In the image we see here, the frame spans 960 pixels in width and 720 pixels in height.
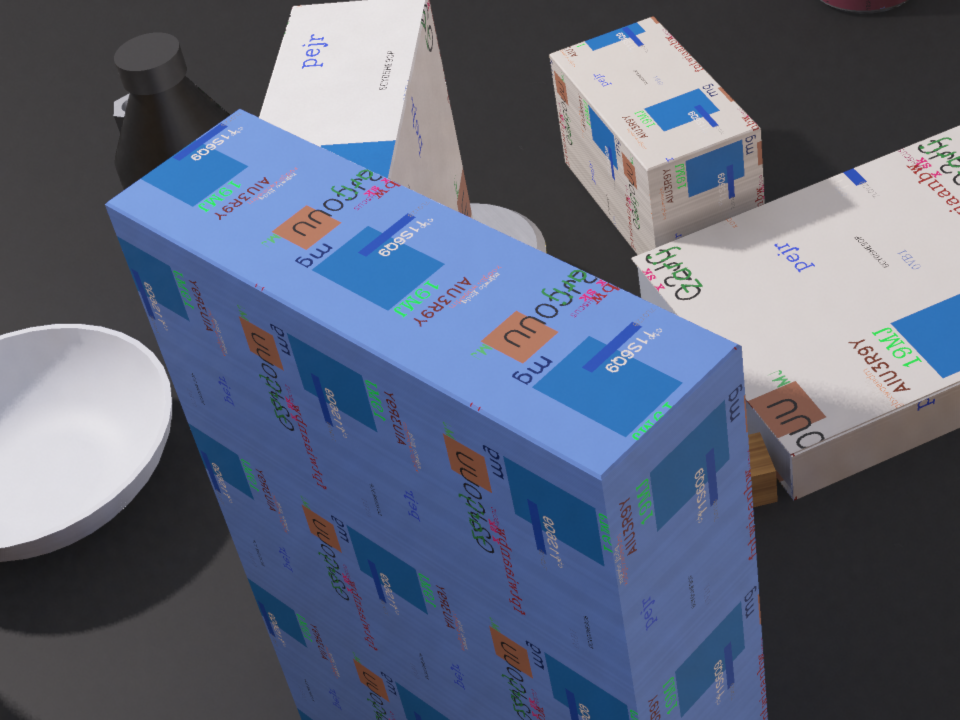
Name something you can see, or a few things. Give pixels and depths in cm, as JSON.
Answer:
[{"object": "box", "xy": [654, 135], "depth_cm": 86.4}]

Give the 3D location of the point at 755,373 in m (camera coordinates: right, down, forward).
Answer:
(0.124, 0.006, 0.798)

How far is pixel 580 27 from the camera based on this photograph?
1072mm

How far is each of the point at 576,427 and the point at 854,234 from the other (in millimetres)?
449

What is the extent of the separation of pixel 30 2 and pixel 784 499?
2.214 ft

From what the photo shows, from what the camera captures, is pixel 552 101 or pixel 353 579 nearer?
pixel 353 579

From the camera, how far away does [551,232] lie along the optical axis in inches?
36.90

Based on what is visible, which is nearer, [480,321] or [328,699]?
[480,321]

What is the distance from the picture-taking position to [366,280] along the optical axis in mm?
495

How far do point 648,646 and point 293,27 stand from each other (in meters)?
0.342

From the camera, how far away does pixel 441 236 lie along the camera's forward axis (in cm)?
50.4

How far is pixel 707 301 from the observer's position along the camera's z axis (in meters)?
0.837

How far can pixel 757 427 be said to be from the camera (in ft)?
2.605

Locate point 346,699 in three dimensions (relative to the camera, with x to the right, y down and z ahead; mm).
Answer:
(-51, 129, 670)

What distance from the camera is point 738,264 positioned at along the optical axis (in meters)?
0.852

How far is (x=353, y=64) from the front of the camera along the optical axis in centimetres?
69.5

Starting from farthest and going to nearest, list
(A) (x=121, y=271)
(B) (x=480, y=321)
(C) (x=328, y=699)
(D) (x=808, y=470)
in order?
(A) (x=121, y=271)
(D) (x=808, y=470)
(C) (x=328, y=699)
(B) (x=480, y=321)

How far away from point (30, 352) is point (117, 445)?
70 mm
